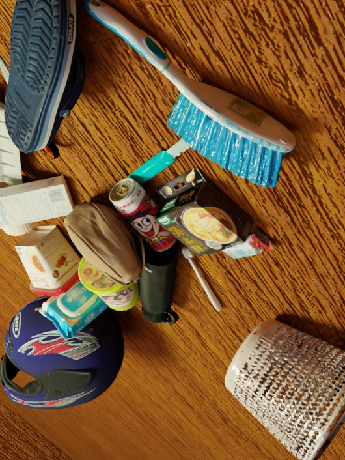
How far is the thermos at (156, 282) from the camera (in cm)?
112.6
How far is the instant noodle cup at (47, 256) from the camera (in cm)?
127.0
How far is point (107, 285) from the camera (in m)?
1.130
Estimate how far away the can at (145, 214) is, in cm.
97.1
